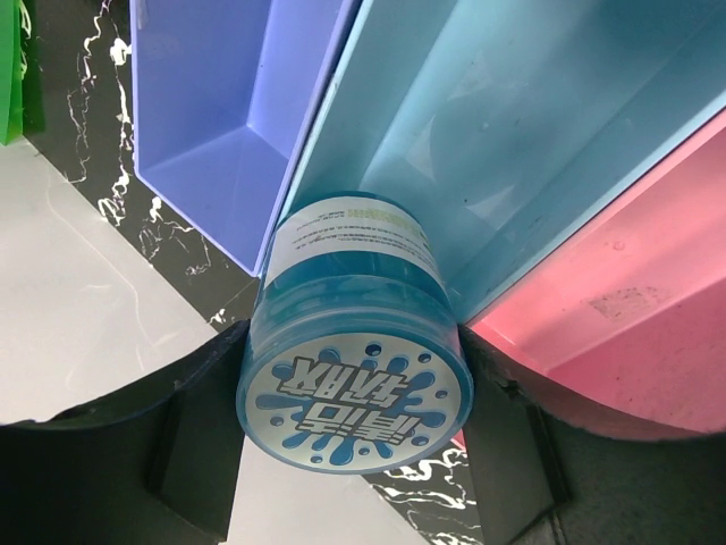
nearer item, the spot at pixel (442, 74) vs the spot at pixel (607, 365): spot at pixel (442, 74)
the spot at pixel (699, 157) distance from lens (meters): 0.145
the spot at pixel (634, 278) camera distance (meters): 0.180
the spot at pixel (542, 332) depth from viewpoint (meters): 0.219
farther object (the spot at pixel (39, 400) | the spot at pixel (176, 58)): spot at pixel (39, 400)
estimated 3D distance, the spot at pixel (39, 400) to the spot at pixel (442, 74) (meters): 0.361
Euclidean the spot at pixel (607, 365)–the spot at pixel (176, 58) (meters): 0.220
